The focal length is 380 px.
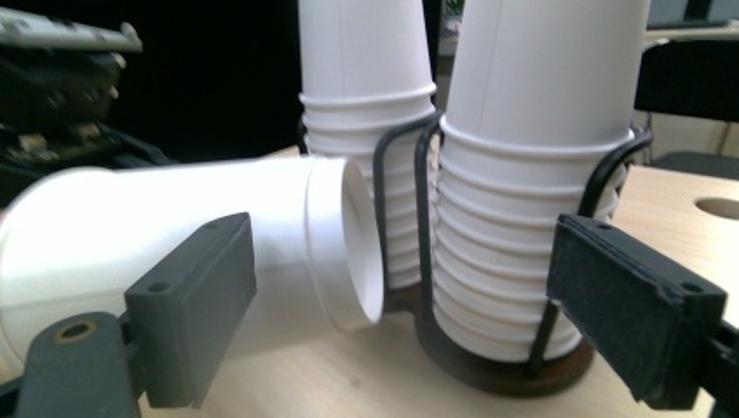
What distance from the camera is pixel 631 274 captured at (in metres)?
0.07

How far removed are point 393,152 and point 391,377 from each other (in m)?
0.13

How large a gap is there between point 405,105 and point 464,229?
0.261 feet

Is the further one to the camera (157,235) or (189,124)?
(189,124)

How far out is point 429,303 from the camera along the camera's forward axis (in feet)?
0.76

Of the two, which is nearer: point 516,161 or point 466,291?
point 516,161

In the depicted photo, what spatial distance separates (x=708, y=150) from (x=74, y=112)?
1.62 metres

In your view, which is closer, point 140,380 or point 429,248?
point 140,380

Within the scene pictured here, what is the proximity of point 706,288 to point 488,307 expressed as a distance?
5.22 inches

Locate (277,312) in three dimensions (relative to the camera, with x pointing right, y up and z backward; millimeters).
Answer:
(-28, -32, -115)

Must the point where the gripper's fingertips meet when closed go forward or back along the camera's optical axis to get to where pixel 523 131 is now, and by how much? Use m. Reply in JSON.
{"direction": "forward", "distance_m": 0.039}

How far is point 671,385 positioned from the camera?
0.215 feet

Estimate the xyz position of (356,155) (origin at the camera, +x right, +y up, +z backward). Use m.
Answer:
(-0.007, 0.031, -0.222)

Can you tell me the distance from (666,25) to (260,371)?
5.919 feet

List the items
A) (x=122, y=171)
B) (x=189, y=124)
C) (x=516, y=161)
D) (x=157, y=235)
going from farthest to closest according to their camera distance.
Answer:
(x=189, y=124) > (x=122, y=171) > (x=516, y=161) > (x=157, y=235)

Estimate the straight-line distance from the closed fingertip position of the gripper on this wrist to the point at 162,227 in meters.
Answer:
0.07

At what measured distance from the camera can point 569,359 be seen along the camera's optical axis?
0.667ft

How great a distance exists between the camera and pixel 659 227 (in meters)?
0.34

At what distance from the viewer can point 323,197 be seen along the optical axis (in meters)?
0.11

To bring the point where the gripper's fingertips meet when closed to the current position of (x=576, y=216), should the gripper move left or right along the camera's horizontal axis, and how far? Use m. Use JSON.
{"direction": "right", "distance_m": 0.042}

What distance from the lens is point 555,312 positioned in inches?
6.92

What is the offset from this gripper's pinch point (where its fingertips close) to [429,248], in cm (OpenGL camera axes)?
(2.5, -1.6, -10.2)

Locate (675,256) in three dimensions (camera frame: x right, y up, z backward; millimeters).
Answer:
(243, -38, -298)

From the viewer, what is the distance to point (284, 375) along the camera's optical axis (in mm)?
221

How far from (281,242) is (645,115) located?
1556 mm

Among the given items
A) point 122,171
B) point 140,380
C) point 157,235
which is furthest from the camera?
point 122,171

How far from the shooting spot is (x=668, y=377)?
0.07m
